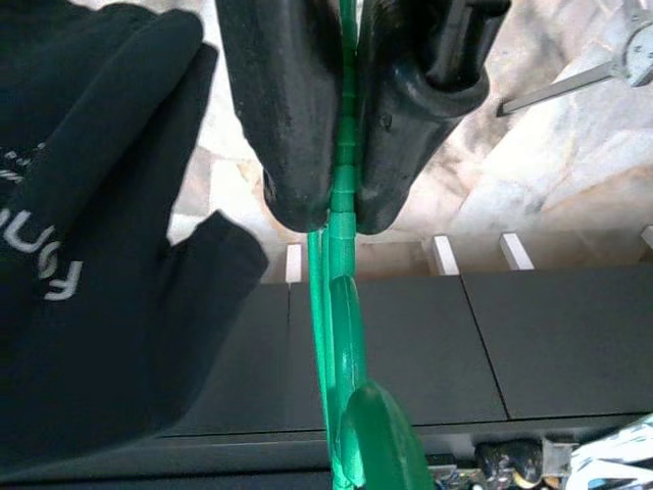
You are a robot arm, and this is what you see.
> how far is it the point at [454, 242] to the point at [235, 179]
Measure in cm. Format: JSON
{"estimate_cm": 59.0}
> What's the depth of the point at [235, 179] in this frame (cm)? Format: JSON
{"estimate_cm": 89.8}
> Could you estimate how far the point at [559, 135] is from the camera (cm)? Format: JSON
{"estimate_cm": 88.3}
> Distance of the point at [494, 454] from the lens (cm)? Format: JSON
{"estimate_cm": 64.5}
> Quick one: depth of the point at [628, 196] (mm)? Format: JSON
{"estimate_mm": 1013}
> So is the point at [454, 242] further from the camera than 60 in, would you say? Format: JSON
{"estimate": false}
